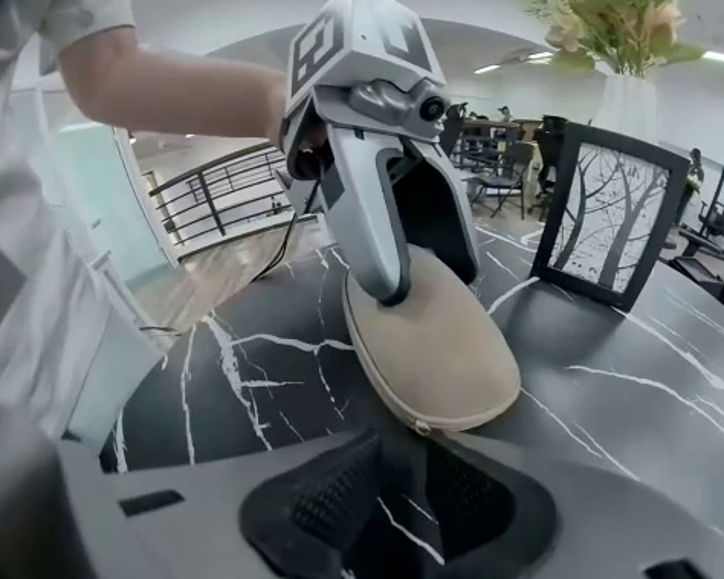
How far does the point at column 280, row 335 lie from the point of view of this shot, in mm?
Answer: 202 mm
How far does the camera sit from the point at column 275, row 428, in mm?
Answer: 131 mm
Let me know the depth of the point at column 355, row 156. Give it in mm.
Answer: 114 mm
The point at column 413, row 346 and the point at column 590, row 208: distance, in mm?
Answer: 206 mm
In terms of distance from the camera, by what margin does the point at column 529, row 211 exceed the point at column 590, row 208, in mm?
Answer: 2109 mm
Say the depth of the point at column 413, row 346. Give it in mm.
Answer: 107 mm
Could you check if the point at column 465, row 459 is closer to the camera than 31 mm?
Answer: Nope
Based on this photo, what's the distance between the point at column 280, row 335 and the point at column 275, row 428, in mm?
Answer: 87 mm
